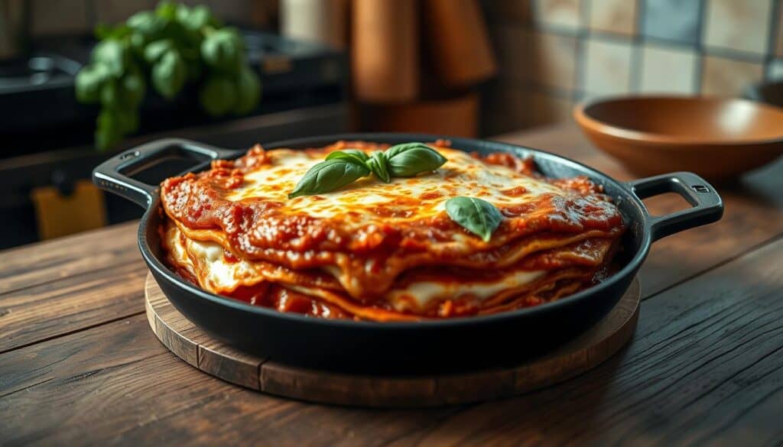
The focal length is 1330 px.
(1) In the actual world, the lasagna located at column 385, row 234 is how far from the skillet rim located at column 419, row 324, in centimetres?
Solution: 6.2 cm
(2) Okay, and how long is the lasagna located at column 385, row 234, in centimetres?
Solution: 25.3 cm
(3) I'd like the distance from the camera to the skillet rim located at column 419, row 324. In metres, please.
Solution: 0.661 m
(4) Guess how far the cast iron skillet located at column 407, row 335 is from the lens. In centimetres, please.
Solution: 66.7 cm
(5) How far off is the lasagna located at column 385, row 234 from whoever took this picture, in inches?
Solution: 27.6 in
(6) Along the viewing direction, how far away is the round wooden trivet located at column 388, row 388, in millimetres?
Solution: 701 mm
